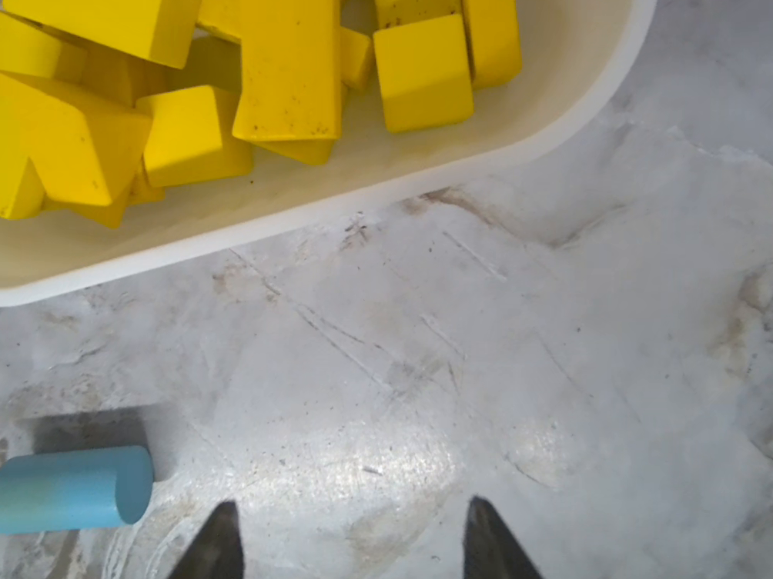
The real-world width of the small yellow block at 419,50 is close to 2.9 cm.
